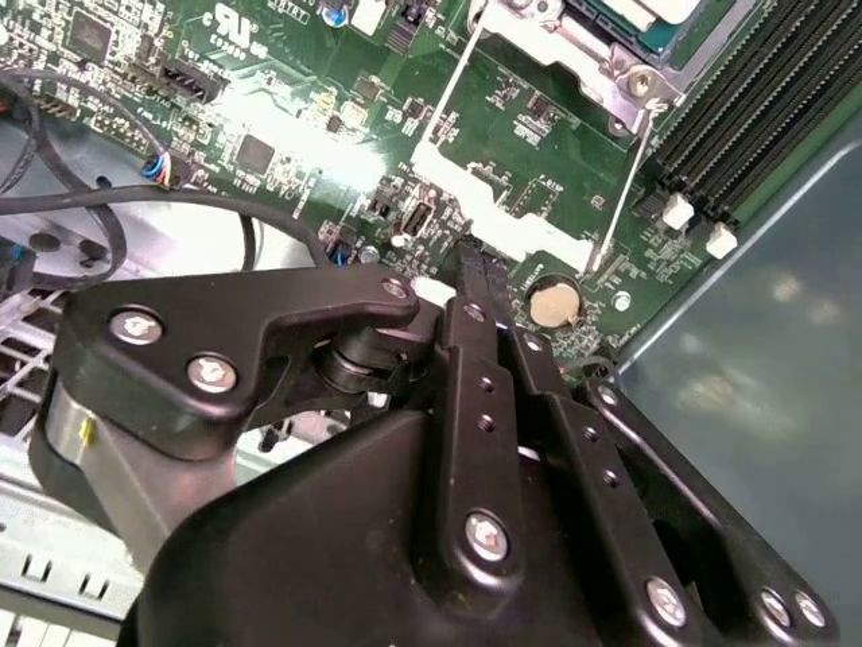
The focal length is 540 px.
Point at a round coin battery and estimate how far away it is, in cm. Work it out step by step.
Location: (552, 303)
Endpoints: (527, 301), (581, 301)
Size in pixels = 581 - 527 = 54 px
Real size ≈ 2.1 cm
Distance = focal length · real size / size in pixels = 540 · 2.1 / 54 = 21.0 cm
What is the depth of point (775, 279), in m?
0.175
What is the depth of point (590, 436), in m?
0.095
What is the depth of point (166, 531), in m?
0.061
